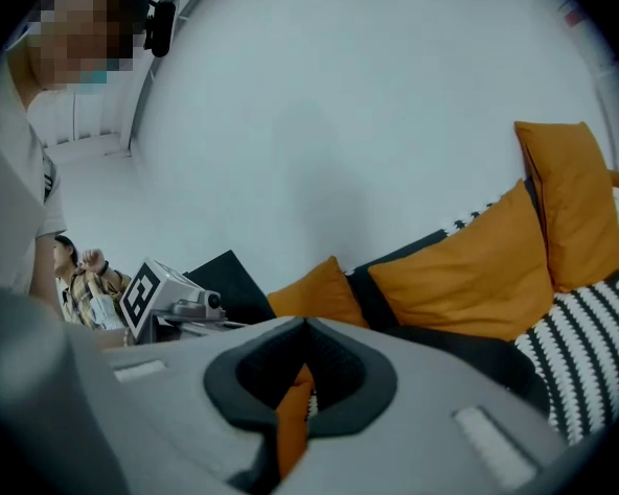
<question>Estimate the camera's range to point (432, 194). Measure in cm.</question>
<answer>43.1 cm</answer>
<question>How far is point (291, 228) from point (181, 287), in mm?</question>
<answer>570 mm</answer>
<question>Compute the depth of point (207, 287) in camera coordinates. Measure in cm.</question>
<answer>71.5 cm</answer>
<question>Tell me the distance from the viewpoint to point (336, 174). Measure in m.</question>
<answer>0.529 m</answer>
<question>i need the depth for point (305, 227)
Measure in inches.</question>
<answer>26.0 in</answer>
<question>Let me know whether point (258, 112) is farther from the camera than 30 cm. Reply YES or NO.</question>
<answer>YES</answer>
